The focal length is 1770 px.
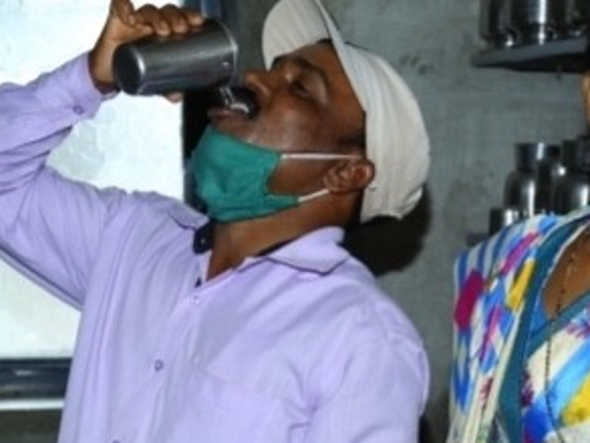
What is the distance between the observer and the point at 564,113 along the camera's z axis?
442cm

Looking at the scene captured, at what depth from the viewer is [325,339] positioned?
185 cm

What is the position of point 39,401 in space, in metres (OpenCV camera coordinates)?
(-0.61, 0.43, 4.28)

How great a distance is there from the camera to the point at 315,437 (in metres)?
1.82

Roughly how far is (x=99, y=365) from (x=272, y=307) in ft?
0.72

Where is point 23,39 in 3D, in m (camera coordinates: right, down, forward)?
(-0.66, -0.44, 4.33)

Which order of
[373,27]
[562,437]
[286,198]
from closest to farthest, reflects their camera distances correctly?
[562,437] → [286,198] → [373,27]

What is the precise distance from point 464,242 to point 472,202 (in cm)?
10

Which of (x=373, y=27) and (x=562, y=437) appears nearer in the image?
(x=562, y=437)

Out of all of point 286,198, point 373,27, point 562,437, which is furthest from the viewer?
point 373,27

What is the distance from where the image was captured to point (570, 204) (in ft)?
11.6

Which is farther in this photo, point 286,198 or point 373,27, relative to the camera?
point 373,27

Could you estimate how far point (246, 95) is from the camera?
205cm

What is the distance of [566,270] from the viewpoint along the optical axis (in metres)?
1.83

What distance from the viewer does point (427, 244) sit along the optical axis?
438cm

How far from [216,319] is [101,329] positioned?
160 mm

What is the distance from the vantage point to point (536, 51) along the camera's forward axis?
3786 millimetres

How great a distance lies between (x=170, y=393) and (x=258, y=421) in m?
0.11

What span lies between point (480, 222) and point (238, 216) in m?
2.43

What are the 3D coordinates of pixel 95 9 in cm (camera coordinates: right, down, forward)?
(-49, -52, 437)

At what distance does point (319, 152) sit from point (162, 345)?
28 centimetres

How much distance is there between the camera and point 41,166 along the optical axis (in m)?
2.12
